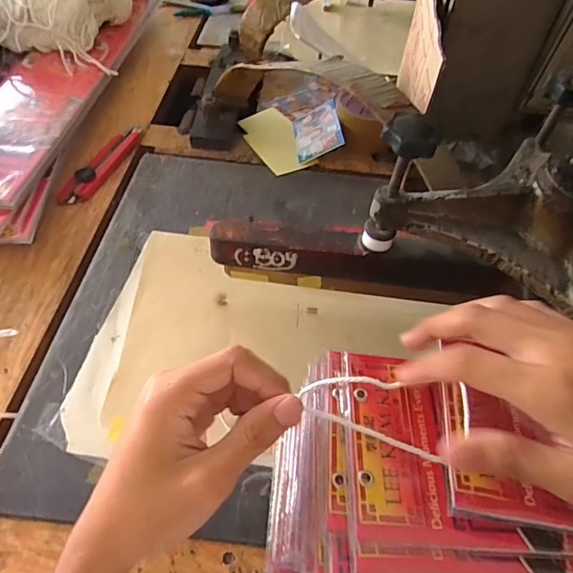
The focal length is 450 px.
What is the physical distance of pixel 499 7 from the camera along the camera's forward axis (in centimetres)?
45.9

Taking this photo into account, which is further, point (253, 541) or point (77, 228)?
point (77, 228)

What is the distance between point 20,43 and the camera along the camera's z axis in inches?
22.38

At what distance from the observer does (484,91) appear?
1.708 ft

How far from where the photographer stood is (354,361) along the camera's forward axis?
283 millimetres

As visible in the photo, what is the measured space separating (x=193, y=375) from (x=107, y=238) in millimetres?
283

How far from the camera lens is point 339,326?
398 mm

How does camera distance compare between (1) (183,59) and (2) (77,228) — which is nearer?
(2) (77,228)

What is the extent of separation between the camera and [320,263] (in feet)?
1.152

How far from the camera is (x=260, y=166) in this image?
542 mm

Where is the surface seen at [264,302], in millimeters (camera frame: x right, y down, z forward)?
(-20, 15, 413)

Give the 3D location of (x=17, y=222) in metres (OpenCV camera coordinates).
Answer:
(-0.249, -0.059, 0.417)

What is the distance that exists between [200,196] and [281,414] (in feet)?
1.084

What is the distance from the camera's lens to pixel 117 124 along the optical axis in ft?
1.908

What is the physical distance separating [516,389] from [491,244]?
11.9 centimetres

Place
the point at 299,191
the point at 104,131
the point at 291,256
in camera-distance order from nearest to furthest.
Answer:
the point at 291,256 < the point at 299,191 < the point at 104,131

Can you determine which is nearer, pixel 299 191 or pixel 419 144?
pixel 419 144

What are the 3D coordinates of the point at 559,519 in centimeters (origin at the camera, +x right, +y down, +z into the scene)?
(14.6, 12.4, 24.1)

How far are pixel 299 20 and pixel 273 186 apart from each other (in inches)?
8.62

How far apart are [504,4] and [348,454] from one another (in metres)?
0.467

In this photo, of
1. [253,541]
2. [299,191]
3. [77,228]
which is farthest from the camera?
[299,191]

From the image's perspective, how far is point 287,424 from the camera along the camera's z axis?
228 mm

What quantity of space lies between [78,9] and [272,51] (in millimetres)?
286
